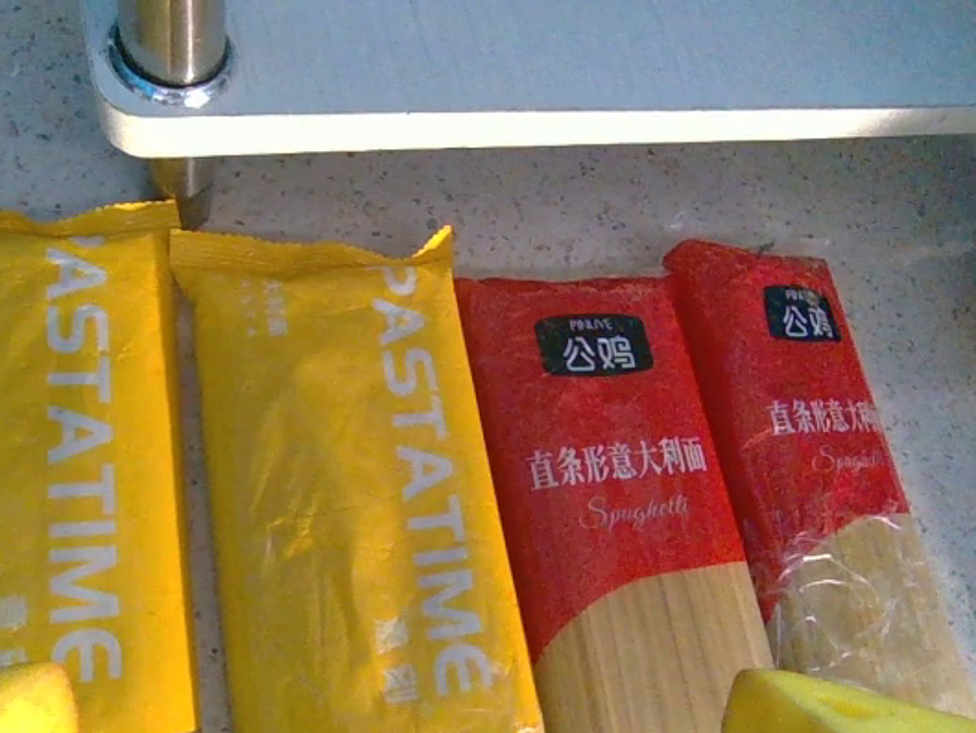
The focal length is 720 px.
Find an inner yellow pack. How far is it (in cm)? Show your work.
Location: (377, 650)
Endpoints: (214, 515), (490, 478)
Apparent span = √((490 − 214)² + (515 − 478)²) = 278 px
Actual span ≈ 7.9 cm
Depth = focal length × actual span / apparent span = 720 × 7.9 / 278 = 20.5 cm
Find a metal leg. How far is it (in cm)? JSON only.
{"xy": [172, 37], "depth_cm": 16.2}
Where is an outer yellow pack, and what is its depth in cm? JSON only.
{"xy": [8, 527], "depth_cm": 17.2}
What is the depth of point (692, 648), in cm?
21.0
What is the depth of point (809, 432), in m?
0.239
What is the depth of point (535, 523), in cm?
21.3
